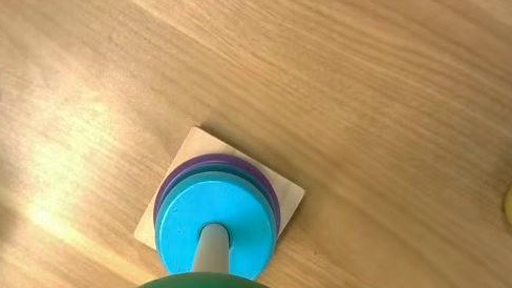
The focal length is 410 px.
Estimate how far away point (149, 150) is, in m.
0.280
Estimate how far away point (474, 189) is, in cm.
27.0
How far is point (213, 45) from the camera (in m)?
0.267
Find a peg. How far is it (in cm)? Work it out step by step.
Pixel: (212, 250)
Endpoints: (197, 247), (229, 248)
Apparent size = √((229 - 197)² + (248 - 247)²) = 32 px
Physical size ≈ 1.3 cm
Distance from the camera = focal length × physical size / apparent size = 410 × 1.3 / 32 = 16.7 cm
